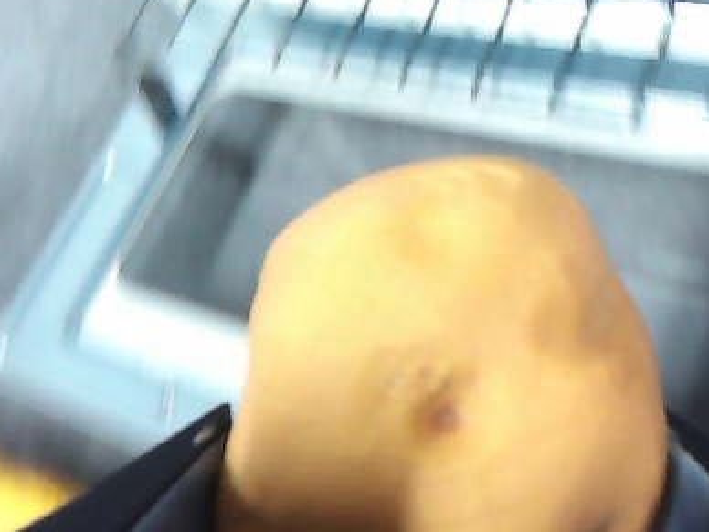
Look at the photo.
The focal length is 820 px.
From the viewpoint of this photo, the potato @ (443,415) is nine centimetres away.
The photo places the surface at (236,17) at a depth of thirty-four centimetres.
Of the surface at (364,174) and the surface at (527,8), the one farther from the camera is the surface at (364,174).
The surface at (212,119) has a depth from the camera of thirty-seven centimetres.
The real-world distance between the potato @ (443,415) and the surface at (59,329) is approximately twenty-nine centimetres.
Between the surface at (59,329) and the surface at (677,253), the nearer to the camera turns out to be the surface at (677,253).
The estimated depth of the surface at (95,10) from the camera is forty-three centimetres.
